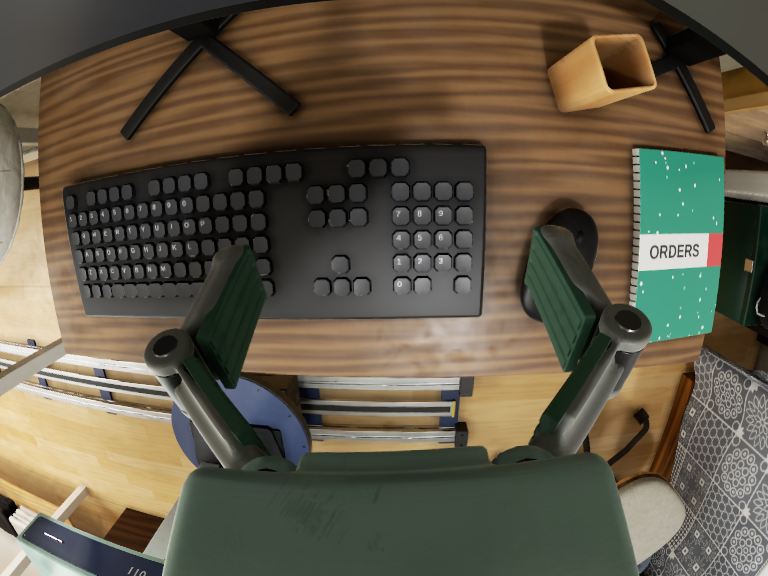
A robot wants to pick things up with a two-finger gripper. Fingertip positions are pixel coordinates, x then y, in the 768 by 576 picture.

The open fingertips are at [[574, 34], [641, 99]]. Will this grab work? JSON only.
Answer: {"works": true}

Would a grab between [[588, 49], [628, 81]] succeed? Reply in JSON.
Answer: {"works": false, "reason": "too_narrow"}

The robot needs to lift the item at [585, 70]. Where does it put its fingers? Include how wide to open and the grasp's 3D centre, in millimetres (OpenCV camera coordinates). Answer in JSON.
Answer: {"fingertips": [[567, 34], [641, 108]], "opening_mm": 84, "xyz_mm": [174, -170, 243]}

